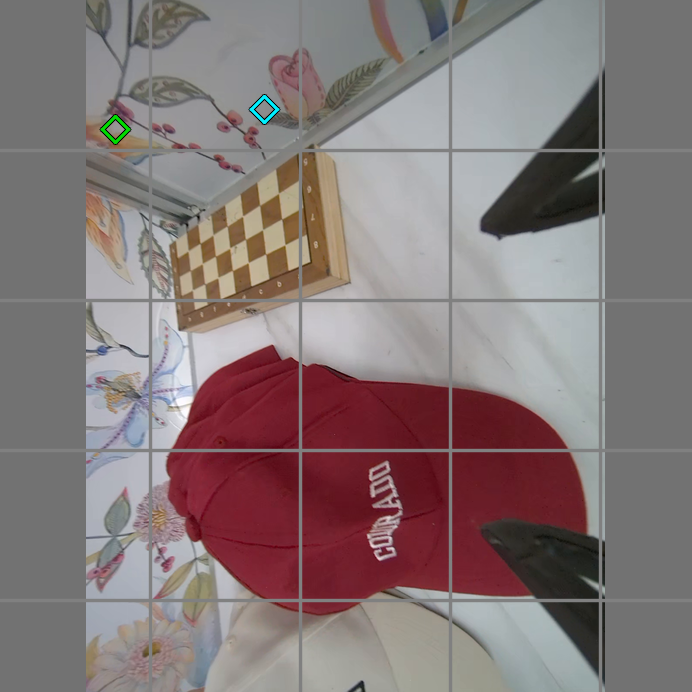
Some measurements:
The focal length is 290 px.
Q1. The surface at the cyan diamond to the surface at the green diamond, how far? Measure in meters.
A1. 0.170

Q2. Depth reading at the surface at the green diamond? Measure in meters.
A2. 0.369

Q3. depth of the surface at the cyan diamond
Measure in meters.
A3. 0.361

